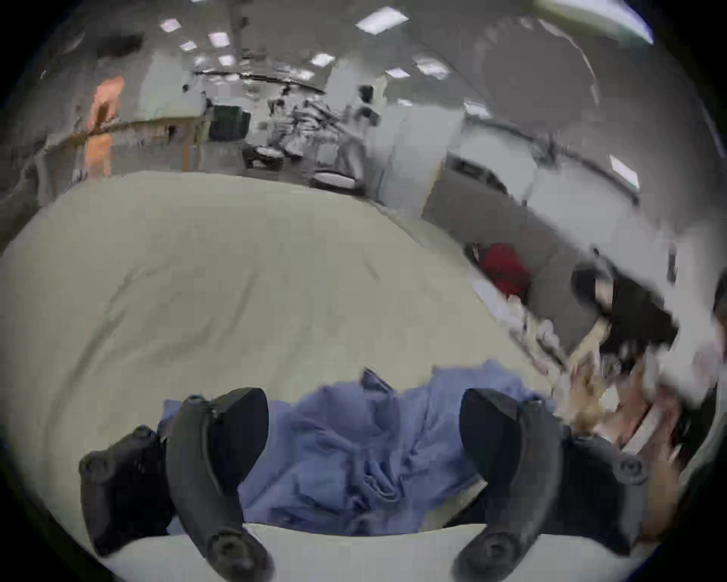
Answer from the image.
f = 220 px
foreground pick, the spot at pixel (331, 224) vs the spot at pixel (433, 211)	The spot at pixel (331, 224)
measured depth of the spot at pixel (464, 247)	993mm
the spot at pixel (432, 142) camera range	2370mm
